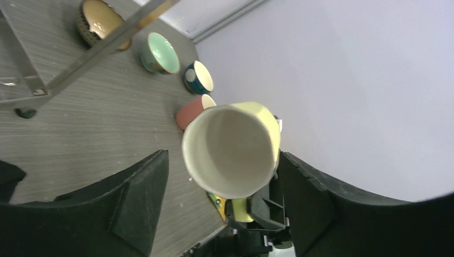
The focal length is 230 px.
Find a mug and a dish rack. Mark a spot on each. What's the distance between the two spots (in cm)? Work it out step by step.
Mug: pixel (231, 144), depth ≈ 22.8 cm
Dish rack: pixel (37, 93), depth ≈ 28.8 cm
Offset in the image plane ≈ 25.0 cm
Depth offset = 28.8 - 22.8 = 6.0 cm
Total distance = sqrt(offset in the image plane^2 + depth offset^2) = sqrt(25.0^2 + 6.0^2) = 25.7 cm
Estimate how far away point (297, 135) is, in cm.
81.7
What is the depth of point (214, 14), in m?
0.902
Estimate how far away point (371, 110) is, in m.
0.725
